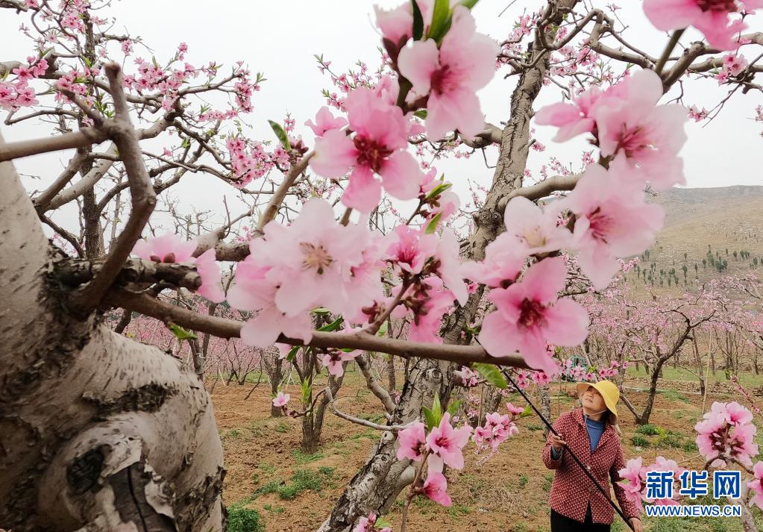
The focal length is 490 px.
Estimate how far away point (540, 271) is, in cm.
57.5
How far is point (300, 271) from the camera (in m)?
0.561
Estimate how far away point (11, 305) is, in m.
0.683
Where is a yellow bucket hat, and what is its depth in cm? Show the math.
Pixel: (605, 393)
Edge pixels: (578, 383), (617, 402)
Size in pixels = √((617 - 578)² + (402 - 383)²) = 43 px
True size ≈ 24.0 cm
Distance from the camera = focal length · true size / size in pixels = 490 · 24.0 / 43 = 273.5 cm
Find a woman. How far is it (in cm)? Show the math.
Pixel: (595, 459)
Edge pixels: (585, 529), (591, 384)
Size in pixels = √((591 - 585)² + (529 - 384)²) = 145 px
True size ≈ 78.5 cm
Distance from the camera = focal length · true size / size in pixels = 490 · 78.5 / 145 = 265.3 cm
